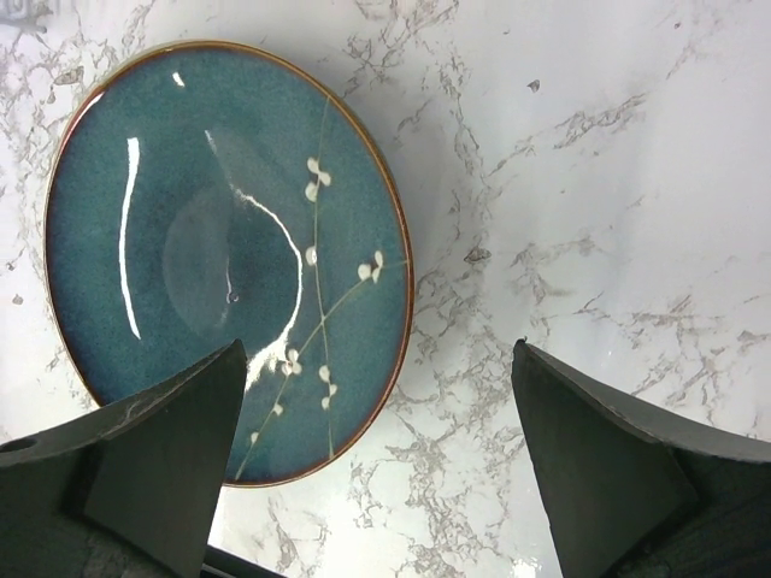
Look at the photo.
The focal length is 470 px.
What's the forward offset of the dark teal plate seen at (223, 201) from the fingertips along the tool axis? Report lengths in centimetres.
About 11.2 centimetres.
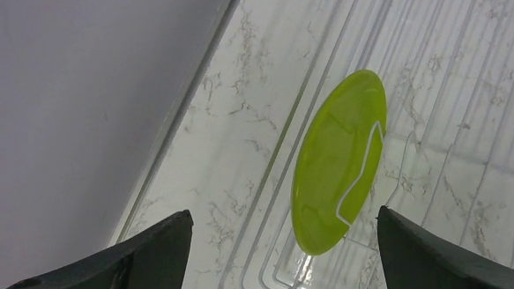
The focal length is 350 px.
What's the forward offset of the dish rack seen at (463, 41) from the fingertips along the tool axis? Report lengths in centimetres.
About 24.9 centimetres.
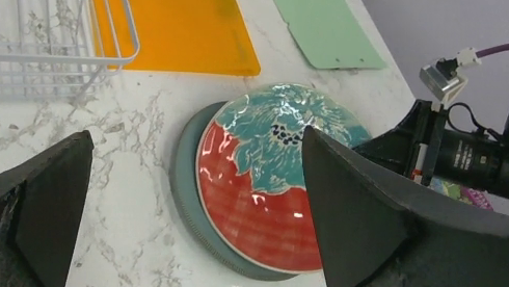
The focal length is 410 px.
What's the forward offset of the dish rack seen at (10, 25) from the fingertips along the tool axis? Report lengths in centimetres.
About 27.3 centimetres.
